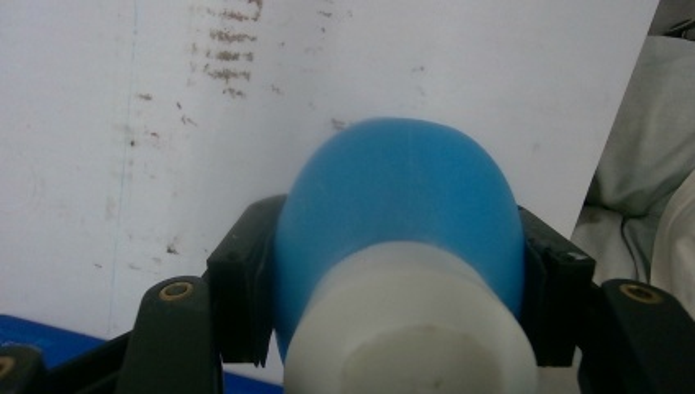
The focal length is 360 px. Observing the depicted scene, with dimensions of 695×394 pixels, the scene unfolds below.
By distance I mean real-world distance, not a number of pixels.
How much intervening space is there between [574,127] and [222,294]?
0.223 meters

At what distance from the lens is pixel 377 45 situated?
8.32 inches

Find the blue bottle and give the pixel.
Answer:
(399, 214)

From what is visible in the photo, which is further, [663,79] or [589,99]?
[663,79]

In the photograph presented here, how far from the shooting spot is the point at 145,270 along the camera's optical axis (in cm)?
25.0

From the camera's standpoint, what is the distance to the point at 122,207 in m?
0.243

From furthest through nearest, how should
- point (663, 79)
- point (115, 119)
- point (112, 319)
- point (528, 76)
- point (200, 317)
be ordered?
1. point (663, 79)
2. point (112, 319)
3. point (115, 119)
4. point (528, 76)
5. point (200, 317)

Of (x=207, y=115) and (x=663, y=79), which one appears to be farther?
(x=663, y=79)

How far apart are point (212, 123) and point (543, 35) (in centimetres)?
20.7

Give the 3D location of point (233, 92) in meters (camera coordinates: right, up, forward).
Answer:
(-0.071, 0.065, 0.223)

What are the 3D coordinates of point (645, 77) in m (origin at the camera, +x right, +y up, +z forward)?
(0.261, 0.104, 0.308)

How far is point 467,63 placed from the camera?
0.209 metres

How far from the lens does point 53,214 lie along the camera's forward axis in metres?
0.248

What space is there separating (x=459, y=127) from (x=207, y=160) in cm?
16.2

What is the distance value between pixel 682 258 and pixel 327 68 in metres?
0.341

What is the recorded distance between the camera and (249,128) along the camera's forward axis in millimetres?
226

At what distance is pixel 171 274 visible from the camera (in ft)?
0.817

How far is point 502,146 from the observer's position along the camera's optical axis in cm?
21.7
